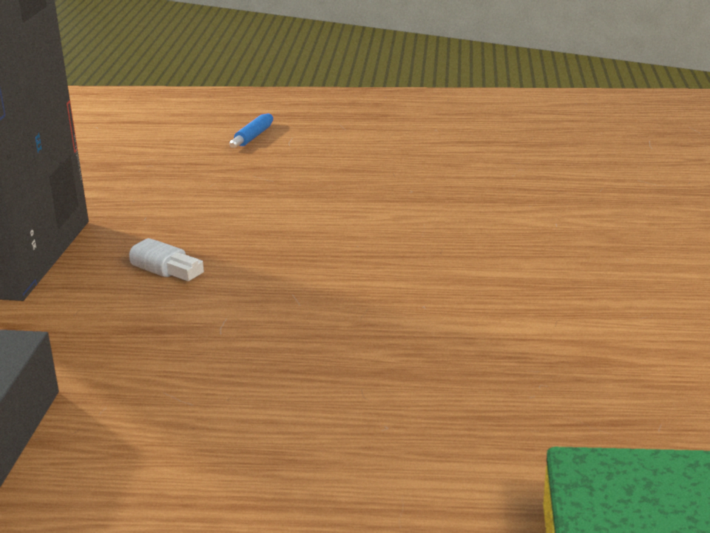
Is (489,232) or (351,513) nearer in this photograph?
(351,513)

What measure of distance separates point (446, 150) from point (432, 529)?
0.360 metres

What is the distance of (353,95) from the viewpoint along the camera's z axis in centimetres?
82.2

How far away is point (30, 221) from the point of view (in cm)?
57.1

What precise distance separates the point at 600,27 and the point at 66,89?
10.547ft

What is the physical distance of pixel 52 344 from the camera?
53.2cm

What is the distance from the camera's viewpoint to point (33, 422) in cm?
46.9

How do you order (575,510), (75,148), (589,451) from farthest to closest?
1. (75,148)
2. (589,451)
3. (575,510)

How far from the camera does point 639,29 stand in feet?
11.638

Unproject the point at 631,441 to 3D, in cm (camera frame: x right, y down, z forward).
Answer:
(11.2, 7.1, 45.5)

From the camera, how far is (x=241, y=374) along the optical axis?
505mm

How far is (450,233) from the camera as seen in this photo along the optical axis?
2.043 ft

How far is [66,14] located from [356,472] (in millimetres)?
4114

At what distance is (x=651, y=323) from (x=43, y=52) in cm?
33.2

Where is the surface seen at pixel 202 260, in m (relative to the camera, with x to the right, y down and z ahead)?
(-0.079, -0.003, 0.582)

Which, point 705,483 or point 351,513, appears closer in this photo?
point 705,483

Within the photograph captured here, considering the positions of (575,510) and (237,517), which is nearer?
(575,510)

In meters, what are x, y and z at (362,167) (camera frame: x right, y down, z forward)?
(0.004, -0.062, 0.706)

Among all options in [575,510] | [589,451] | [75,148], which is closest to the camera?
[575,510]

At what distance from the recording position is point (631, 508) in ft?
1.242

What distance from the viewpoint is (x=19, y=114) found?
552 mm

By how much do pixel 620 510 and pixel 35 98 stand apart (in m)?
0.357

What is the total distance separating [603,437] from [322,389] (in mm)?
122
